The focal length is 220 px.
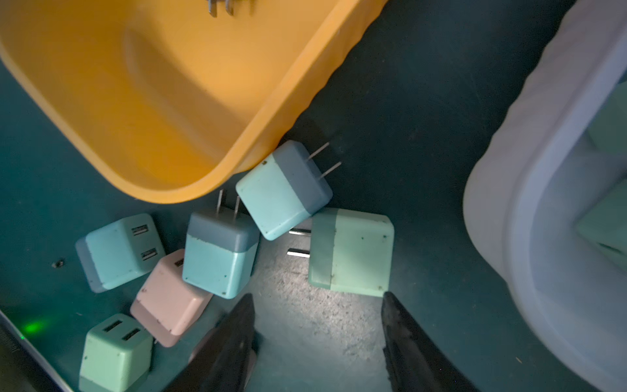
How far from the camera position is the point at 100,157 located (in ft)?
0.32

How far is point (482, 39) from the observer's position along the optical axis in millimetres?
124

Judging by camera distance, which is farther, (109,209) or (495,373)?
(109,209)

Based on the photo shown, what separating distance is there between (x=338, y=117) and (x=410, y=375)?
122 millimetres

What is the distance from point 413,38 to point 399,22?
13 millimetres

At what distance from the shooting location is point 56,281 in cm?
20.0

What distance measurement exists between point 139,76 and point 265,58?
94mm

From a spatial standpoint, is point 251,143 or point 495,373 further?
point 495,373

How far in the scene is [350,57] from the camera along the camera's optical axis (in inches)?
5.42

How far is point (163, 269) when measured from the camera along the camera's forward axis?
0.479 ft

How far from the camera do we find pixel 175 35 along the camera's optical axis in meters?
0.15

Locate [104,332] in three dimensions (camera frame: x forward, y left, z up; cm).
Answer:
(16.8, 16.0, -10.4)

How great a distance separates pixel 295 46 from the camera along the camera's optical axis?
0.14 meters

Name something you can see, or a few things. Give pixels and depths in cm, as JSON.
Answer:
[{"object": "mint green plug", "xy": [351, 252], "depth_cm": 12.1}, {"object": "table", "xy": [424, 101], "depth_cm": 13.2}]

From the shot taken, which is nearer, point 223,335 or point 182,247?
point 223,335

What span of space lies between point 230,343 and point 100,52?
18.2cm

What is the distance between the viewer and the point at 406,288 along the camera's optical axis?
14.2 centimetres

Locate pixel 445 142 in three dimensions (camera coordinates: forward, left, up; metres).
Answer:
(0.131, -0.079, 0.024)
